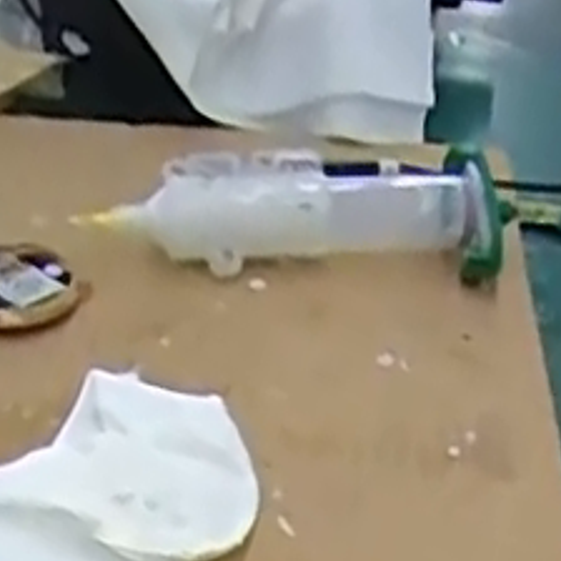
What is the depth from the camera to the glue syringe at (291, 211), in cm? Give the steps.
Edges: (79, 219), (503, 224)
Actual size parallel to the image plane ~ 14.7 cm
Size in pixels = sqrt((503 - 79)**2 + (224 - 219)**2) = 424 px
Focal length ~ 1420 px
Depth = focal length * actual size / size in pixels = 1420 * 14.7 / 424 = 49.2 cm
